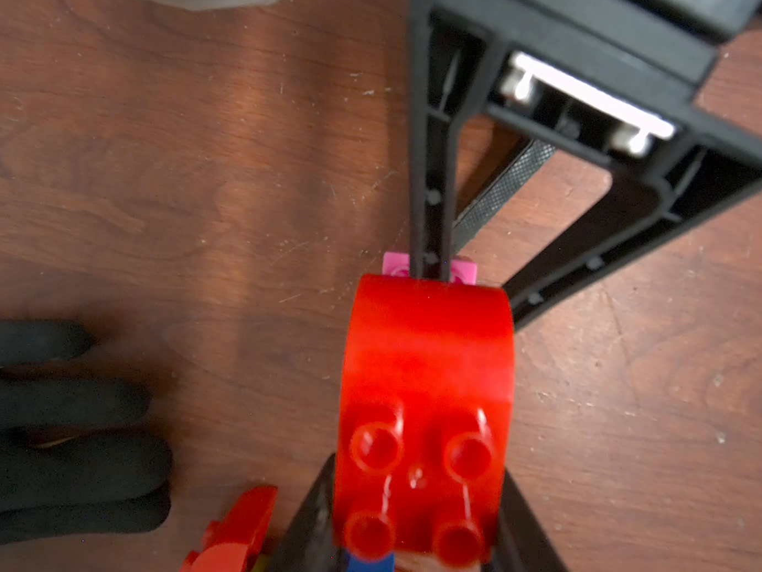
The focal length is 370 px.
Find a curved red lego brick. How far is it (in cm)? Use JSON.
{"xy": [427, 362], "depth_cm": 7.0}
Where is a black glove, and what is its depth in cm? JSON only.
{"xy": [9, 425], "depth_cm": 15.8}
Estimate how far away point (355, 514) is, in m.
0.065
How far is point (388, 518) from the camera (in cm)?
6.5
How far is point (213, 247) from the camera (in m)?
0.169
